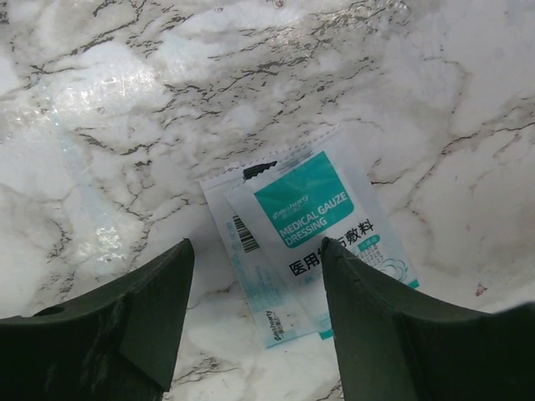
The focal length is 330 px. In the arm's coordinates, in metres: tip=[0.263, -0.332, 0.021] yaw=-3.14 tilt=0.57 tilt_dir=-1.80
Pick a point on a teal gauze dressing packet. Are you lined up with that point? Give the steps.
Teal gauze dressing packet: at (316, 195)
Spot straight below the gripper: (254, 241)
Offset right in the picture ≈ 0.028 m
Offset up in the picture ≈ 0.022 m
Picture right, in the arm's axes = (cos(yaw), sin(yaw)) = (cos(-3.14), sin(-3.14)) = (-1.000, -0.002)
Picture up, in the arm's axes = (-sin(yaw), cos(yaw)) = (0.002, -1.000)
Move = offset right · picture right + offset up · picture up = 0.028 · (-1.000, -0.002) + 0.022 · (0.002, -1.000) = (-0.028, -0.022) m
Goal = tip + move = (0.263, -0.332) + (-0.028, -0.022) = (0.235, -0.354) m
Length of the move = √((-0.028)² + (-0.022)²) = 0.036 m
Lined up (within 0.02 m)? 0.036 ≥ 0.02, so no
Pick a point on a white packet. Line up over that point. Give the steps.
White packet: at (281, 319)
Spot straight below the gripper: (254, 241)
Offset right in the picture ≈ 0.013 m
Offset up in the picture ≈ -0.047 m
Picture right, in the arm's axes = (cos(yaw), sin(yaw)) = (cos(-3.14), sin(-3.14)) = (-1.000, -0.002)
Picture up, in the arm's axes = (-sin(yaw), cos(yaw)) = (0.002, -1.000)
Move = offset right · picture right + offset up · picture up = 0.013 · (-1.000, -0.002) + (-0.047) · (0.002, -1.000) = (-0.013, 0.047) m
Goal = tip + move = (0.263, -0.332) + (-0.013, 0.047) = (0.250, -0.285) m
Length of the move = √((-0.013)² + 0.047²) = 0.049 m
Lined up already (within 0.02 m)? 0.049 ≥ 0.02, so no
